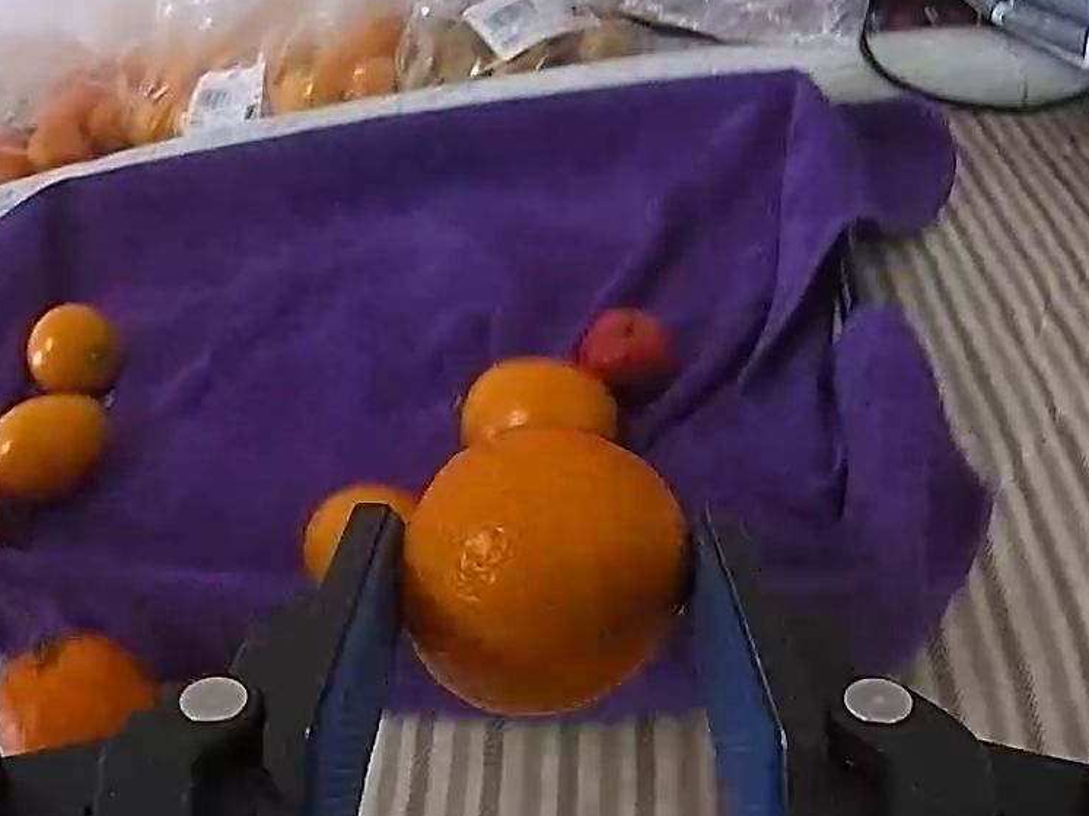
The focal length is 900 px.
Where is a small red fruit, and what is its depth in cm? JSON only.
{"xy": [629, 344], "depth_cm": 23.0}
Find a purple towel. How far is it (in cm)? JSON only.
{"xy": [305, 299], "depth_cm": 30.6}
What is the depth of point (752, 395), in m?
0.221
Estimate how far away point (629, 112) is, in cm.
31.0
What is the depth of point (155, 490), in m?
0.249
